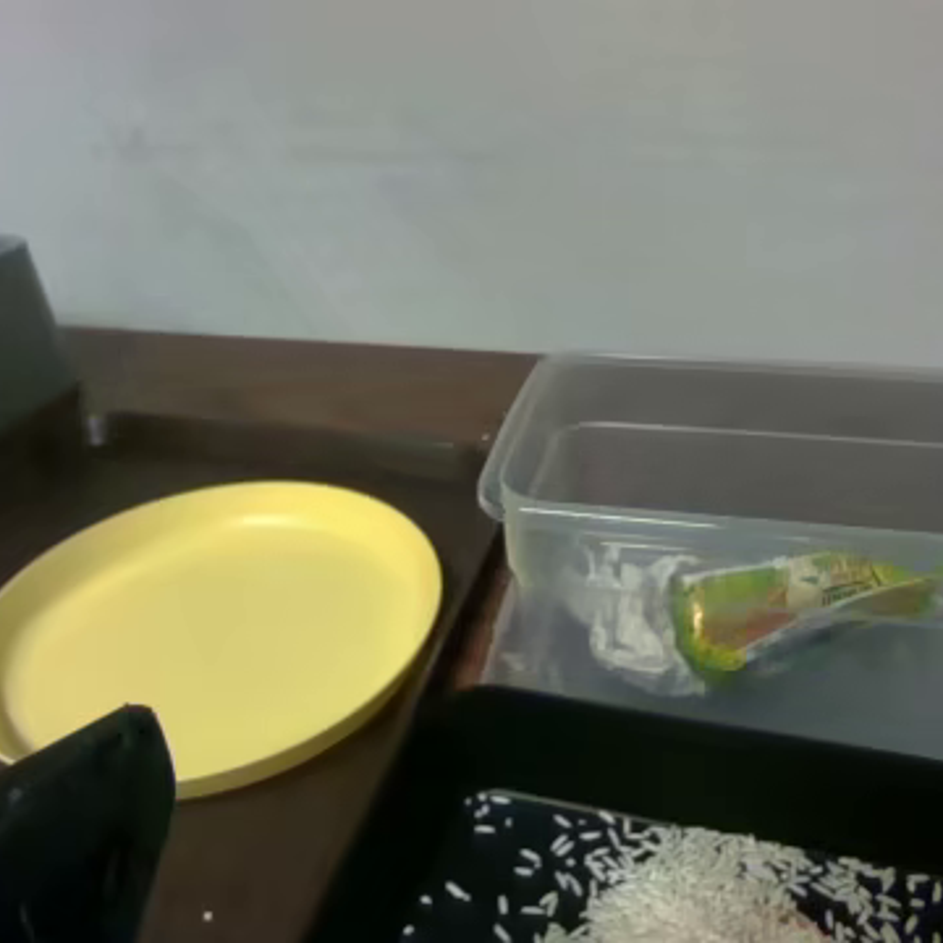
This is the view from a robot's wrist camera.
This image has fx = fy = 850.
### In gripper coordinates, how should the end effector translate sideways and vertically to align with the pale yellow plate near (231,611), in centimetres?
14.8 centimeters left; 13.8 centimeters down.

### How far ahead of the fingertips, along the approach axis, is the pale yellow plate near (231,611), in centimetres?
~23.5 centimeters.

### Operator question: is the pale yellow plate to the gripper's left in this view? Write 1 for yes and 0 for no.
1

